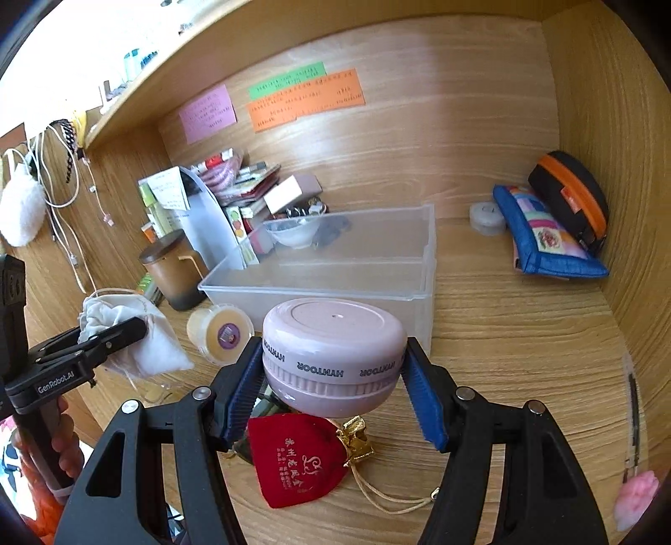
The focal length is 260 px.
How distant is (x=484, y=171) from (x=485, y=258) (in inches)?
5.96

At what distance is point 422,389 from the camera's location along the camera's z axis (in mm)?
81

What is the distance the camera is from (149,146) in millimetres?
427

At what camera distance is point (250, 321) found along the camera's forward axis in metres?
0.28

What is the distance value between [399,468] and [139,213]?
2.005 feet

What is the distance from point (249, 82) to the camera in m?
0.34

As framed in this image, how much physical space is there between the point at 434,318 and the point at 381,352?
18.9 cm

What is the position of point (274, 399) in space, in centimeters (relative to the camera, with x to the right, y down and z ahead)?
(-4.6, 9.8, 18.9)

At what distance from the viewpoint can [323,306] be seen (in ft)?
0.39

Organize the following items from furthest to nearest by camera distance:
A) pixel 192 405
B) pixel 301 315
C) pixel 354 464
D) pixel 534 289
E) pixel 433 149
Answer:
pixel 433 149 > pixel 534 289 > pixel 354 464 > pixel 301 315 > pixel 192 405

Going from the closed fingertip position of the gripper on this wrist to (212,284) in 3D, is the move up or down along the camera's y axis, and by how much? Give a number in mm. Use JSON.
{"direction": "up", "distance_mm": 29}

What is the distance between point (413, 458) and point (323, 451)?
6.9cm

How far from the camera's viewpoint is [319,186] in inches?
17.27

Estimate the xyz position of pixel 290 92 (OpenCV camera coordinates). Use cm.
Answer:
(-6.8, -30.8, 34.2)

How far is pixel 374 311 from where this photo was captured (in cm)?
11.8

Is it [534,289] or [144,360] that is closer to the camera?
[144,360]

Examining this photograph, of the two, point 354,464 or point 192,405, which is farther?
point 354,464

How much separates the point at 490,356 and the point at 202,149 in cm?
60.4

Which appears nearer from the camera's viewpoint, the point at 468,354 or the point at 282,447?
the point at 282,447

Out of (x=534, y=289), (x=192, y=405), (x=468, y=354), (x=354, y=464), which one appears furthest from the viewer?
(x=534, y=289)

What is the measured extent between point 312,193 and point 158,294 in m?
0.36

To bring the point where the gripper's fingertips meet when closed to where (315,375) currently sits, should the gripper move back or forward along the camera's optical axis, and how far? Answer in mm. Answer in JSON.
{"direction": "back", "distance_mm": 46}

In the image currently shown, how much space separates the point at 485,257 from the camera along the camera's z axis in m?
0.30

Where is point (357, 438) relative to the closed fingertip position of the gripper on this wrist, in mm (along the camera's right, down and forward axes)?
(15, 66, 13)

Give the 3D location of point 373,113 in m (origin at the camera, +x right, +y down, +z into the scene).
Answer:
(0.065, -0.254, 0.337)

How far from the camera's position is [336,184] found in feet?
1.42

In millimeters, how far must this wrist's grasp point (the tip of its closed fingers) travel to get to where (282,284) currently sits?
256
